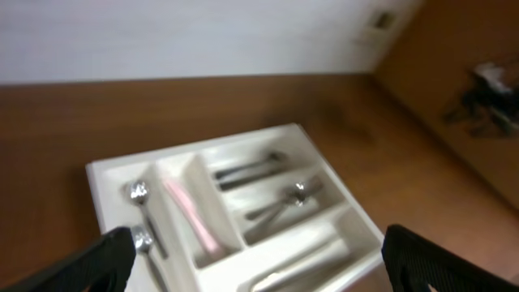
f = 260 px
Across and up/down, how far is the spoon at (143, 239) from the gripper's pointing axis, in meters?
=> You'd move 0.174 meters left and 0.223 meters down.
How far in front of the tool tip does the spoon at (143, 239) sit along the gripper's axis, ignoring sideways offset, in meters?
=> About 0.217 meters, forward only.
